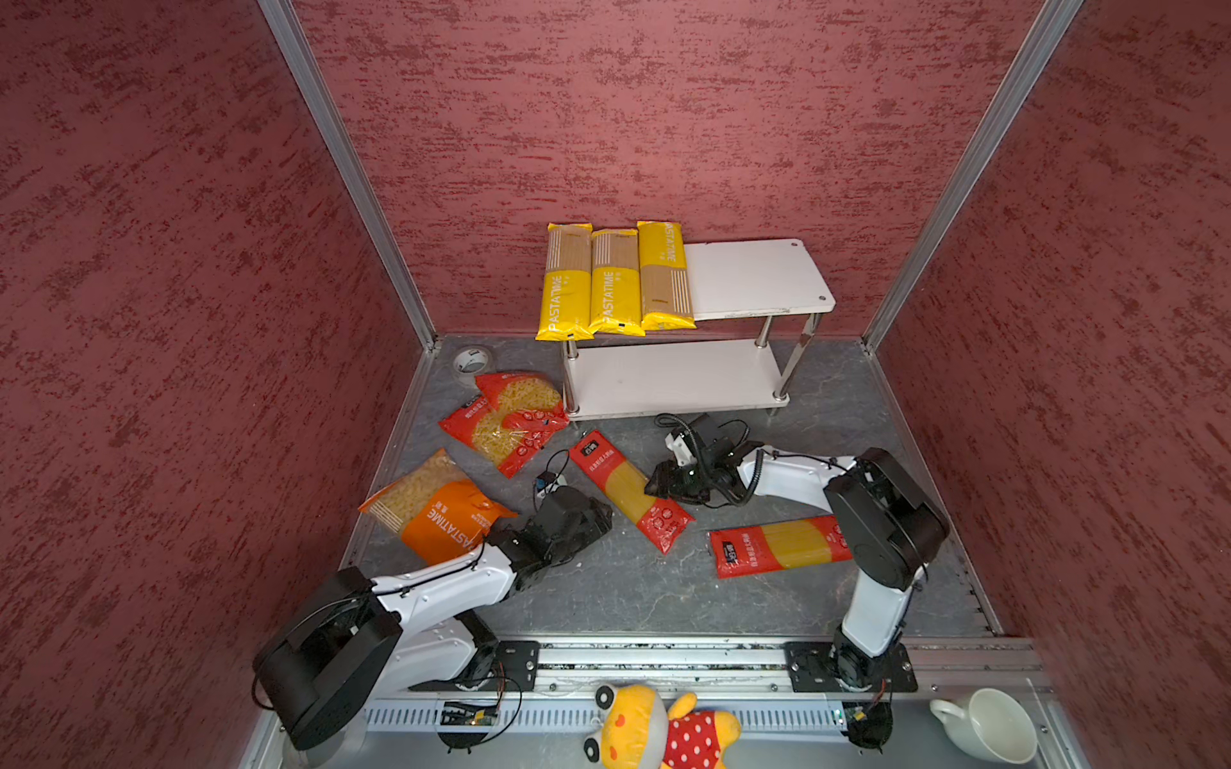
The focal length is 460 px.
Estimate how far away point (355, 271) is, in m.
0.95
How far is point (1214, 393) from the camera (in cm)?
53.5
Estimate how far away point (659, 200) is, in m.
0.95
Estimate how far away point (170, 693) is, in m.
0.57
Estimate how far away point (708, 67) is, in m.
0.77
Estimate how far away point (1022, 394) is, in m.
0.79
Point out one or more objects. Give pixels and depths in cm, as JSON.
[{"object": "white ceramic cup", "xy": [990, 725], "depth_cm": 69.9}, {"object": "yellow plush toy", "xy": [636, 727], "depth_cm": 64.2}, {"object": "aluminium base rail", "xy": [535, 715], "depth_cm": 71.5}]
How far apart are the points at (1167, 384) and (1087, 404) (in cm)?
10.7
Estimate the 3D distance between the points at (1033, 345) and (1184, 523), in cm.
31.6
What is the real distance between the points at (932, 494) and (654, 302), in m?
0.76
